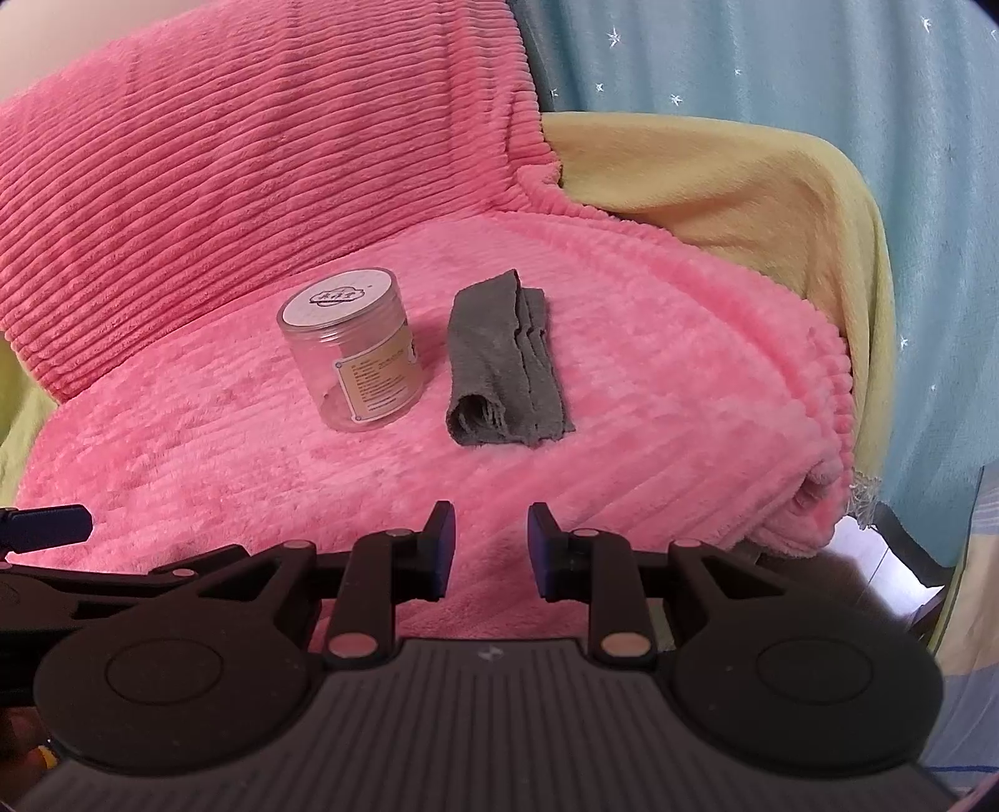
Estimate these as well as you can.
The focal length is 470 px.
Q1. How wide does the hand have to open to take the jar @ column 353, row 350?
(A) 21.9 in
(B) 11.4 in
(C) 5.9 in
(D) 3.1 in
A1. (D) 3.1 in

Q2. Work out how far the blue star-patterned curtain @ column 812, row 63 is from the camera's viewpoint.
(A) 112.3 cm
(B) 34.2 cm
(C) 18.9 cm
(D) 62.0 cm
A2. (B) 34.2 cm

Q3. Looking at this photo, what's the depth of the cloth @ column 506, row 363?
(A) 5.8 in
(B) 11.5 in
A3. (B) 11.5 in

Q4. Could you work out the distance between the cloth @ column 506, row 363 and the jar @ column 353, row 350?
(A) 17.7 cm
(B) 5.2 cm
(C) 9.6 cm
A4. (C) 9.6 cm

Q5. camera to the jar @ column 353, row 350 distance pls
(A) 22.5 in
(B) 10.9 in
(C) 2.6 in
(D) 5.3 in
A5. (B) 10.9 in

